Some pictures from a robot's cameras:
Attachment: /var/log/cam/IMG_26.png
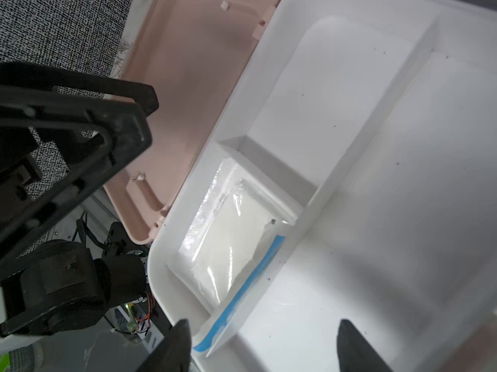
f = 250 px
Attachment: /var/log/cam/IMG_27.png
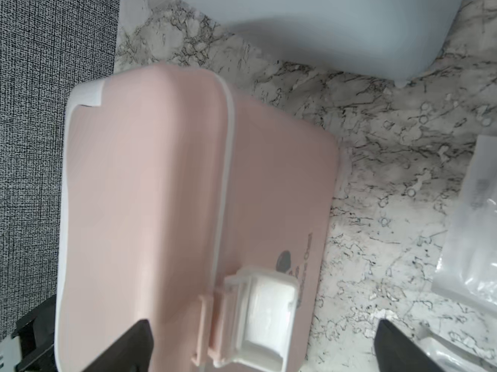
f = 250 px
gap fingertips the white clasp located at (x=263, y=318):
0.021 metres
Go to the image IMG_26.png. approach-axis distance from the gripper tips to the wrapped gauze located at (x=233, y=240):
0.082 metres
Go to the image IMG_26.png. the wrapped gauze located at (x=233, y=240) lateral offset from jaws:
Left 0.023 metres
